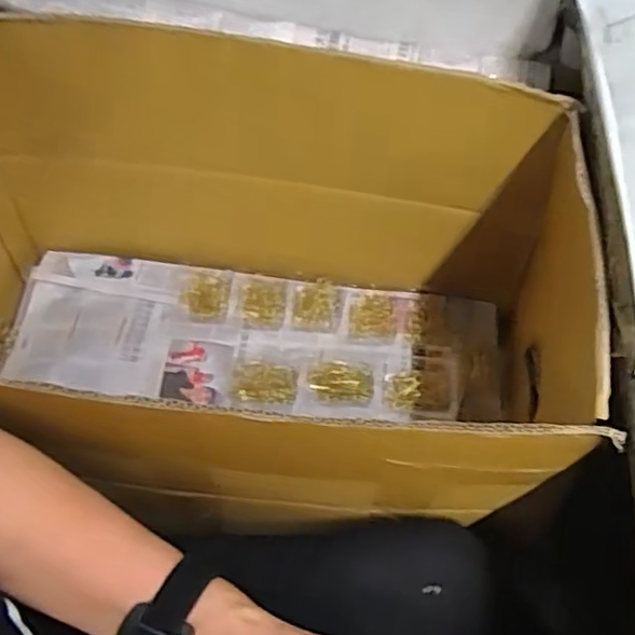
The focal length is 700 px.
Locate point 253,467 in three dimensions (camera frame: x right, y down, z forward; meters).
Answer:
(-0.044, 0.107, 0.499)

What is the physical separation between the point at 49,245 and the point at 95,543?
575 mm

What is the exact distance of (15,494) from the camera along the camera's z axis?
39.5 centimetres

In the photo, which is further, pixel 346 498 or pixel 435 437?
pixel 346 498

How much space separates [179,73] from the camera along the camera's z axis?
699 mm

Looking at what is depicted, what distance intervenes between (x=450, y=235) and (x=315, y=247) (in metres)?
0.161

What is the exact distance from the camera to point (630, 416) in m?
0.431

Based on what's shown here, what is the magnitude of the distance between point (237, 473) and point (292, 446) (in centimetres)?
7.9

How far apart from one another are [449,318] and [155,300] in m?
0.347

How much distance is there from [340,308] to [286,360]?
94 millimetres

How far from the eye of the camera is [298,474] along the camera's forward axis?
1.657 ft

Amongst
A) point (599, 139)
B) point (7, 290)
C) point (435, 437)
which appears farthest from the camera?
point (7, 290)

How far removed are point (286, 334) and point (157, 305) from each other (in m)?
0.153

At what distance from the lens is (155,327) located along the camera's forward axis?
32.37 inches

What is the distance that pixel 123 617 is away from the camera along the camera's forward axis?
0.382 m

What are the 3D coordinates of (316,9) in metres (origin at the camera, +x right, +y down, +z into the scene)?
(0.001, -0.319, 0.763)

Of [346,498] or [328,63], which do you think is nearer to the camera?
[346,498]

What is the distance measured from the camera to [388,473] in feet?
1.611

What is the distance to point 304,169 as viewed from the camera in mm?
767

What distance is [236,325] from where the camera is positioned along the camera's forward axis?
0.838m

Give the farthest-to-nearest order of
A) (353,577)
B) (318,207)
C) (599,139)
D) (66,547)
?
(318,207)
(599,139)
(353,577)
(66,547)

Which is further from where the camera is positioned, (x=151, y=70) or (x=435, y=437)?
(x=151, y=70)

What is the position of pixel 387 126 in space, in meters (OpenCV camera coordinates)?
(0.070, -0.184, 0.696)
